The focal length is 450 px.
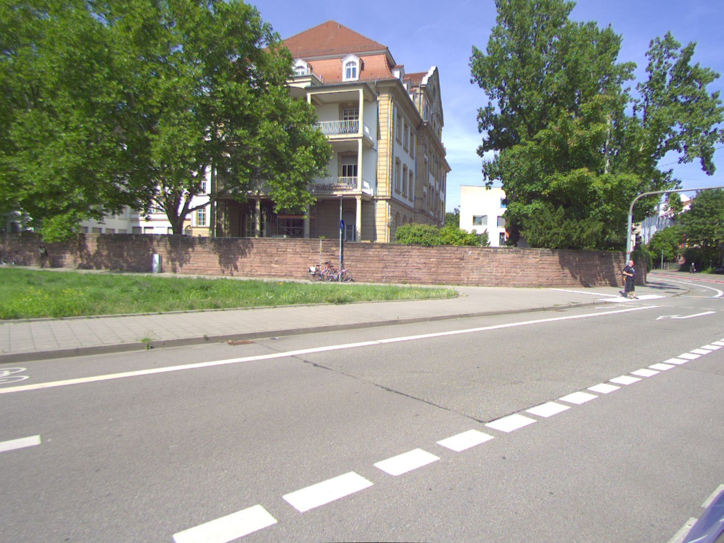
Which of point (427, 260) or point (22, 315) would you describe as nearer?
point (22, 315)

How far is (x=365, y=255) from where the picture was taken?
25196 millimetres

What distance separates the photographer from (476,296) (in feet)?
60.1

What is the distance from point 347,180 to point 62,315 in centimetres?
3058

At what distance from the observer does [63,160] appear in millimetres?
23598

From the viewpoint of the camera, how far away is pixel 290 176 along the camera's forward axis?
84.6ft

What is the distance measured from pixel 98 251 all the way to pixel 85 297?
20809 millimetres

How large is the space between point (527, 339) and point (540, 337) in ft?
1.48

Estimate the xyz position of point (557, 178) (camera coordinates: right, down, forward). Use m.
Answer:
(11.75, -5.37, 26.56)

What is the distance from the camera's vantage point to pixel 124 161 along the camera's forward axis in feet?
89.5

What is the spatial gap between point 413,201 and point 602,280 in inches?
886

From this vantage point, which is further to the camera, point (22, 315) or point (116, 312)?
point (116, 312)

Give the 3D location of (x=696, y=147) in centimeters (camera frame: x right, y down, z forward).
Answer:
(1846, -659, 2409)

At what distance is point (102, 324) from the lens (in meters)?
9.28

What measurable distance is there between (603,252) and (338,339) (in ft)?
84.8

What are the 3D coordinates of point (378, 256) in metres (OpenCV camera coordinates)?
(0.97, -0.79, 25.14)

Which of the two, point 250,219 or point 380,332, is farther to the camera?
point 250,219

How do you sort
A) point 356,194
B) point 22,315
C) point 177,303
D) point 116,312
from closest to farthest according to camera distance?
point 22,315, point 116,312, point 177,303, point 356,194

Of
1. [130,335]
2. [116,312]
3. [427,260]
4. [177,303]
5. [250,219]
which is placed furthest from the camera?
[250,219]

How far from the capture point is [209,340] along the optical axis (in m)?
8.58

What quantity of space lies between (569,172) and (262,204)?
1001 inches

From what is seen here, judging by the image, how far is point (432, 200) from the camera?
2166 inches

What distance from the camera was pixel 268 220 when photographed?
3850cm
